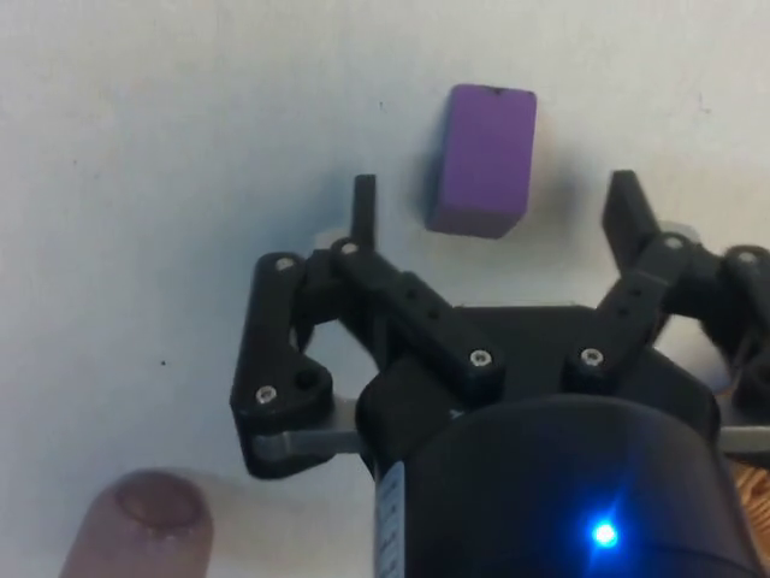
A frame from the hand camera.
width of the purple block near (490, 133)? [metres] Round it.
0.03 m
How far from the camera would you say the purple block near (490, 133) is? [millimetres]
243 mm
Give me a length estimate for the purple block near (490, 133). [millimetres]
54 mm
